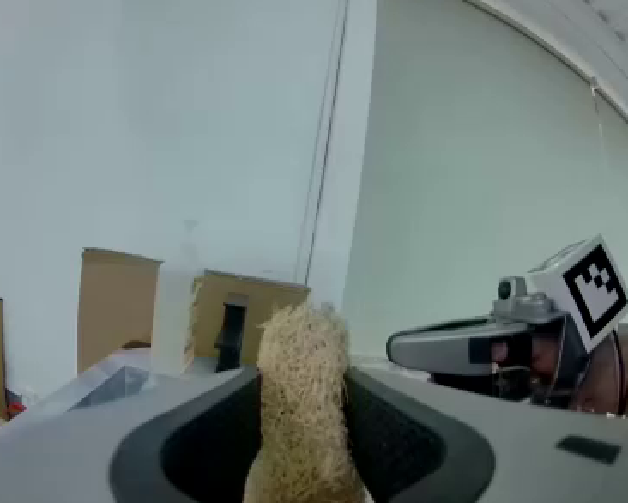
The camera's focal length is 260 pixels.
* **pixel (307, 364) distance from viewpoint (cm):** 10.6
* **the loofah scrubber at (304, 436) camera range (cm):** 9.9
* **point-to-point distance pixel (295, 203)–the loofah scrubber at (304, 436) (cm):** 58.7
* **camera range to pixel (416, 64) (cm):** 90.7
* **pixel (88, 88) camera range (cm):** 54.0
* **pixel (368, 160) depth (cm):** 86.8
